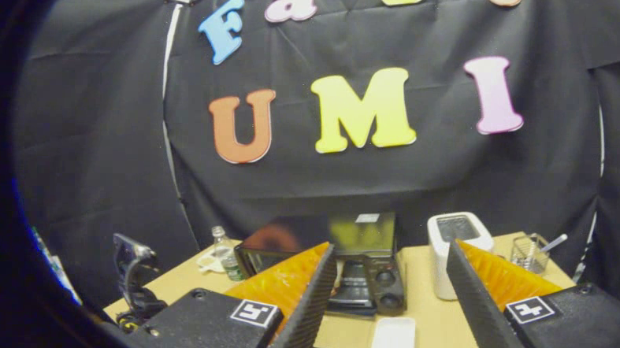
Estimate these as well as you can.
- How far is pixel (432, 44) from me, looking through this camera?
- It's about 68.1 cm away.
- How far is pixel (246, 320) from where the picture was taken?
- I'd say 7.5 cm.
- Find the distance between pixel (432, 44) and pixel (379, 109).
- I'd say 33.0 cm.
- how far is pixel (220, 1) from pixel (246, 320) in real life
- approx 127.5 cm
- Length of the straight line joining pixel (369, 160) and pixel (195, 257)?
- Around 77.9 cm, point to point.
- Tell me if pixel (379, 109) is nearer to the camera than 40 cm.
- No
- Distance of pixel (220, 1) from the lens?
- That's 85.0 cm.
